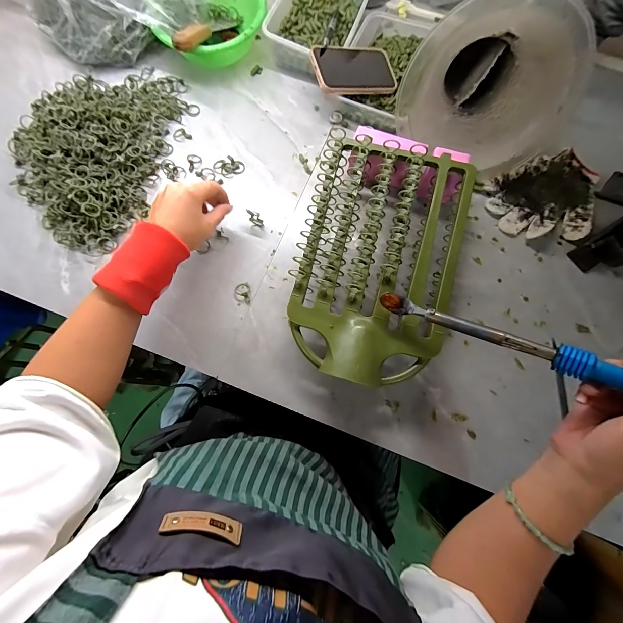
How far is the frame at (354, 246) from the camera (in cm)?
39.4
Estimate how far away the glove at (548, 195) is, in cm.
48.7
